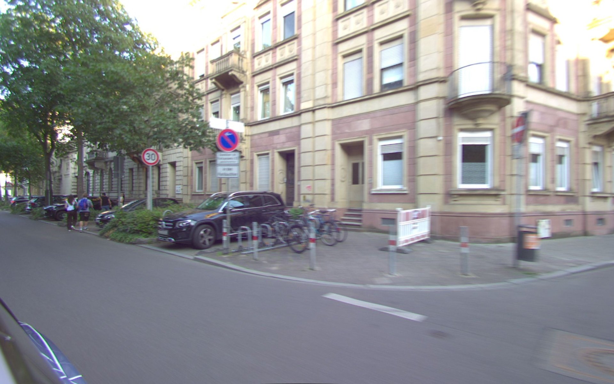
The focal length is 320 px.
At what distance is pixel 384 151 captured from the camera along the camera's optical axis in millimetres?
11861

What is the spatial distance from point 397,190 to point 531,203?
4390 millimetres

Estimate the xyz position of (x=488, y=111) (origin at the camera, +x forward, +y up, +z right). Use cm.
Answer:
(964, 234, 563)

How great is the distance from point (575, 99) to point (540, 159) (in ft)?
9.97

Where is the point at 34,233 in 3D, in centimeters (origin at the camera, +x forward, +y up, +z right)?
(1386, -180, -1162)

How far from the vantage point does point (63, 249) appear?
9.44m

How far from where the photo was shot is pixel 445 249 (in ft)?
28.2

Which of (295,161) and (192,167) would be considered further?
(192,167)

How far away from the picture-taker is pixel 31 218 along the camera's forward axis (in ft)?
74.5

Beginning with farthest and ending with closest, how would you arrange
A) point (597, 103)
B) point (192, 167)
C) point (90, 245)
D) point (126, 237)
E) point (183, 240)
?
point (192, 167), point (597, 103), point (126, 237), point (90, 245), point (183, 240)

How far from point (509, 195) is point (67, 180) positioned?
4929cm

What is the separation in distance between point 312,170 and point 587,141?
10.6 metres

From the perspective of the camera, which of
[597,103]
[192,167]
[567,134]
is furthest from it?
[192,167]

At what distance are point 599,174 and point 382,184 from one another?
9204 millimetres

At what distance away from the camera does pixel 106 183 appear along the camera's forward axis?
3190 centimetres

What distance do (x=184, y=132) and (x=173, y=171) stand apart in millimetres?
11998

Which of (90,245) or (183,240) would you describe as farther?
(90,245)

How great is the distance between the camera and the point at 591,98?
12.1 metres

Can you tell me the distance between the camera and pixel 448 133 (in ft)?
33.6

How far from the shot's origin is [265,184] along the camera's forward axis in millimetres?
16268

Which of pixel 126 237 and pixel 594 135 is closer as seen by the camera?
pixel 126 237

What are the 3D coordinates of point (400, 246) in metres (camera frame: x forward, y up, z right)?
(9.04, -1.52, 2.78)

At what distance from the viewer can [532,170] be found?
10.9m
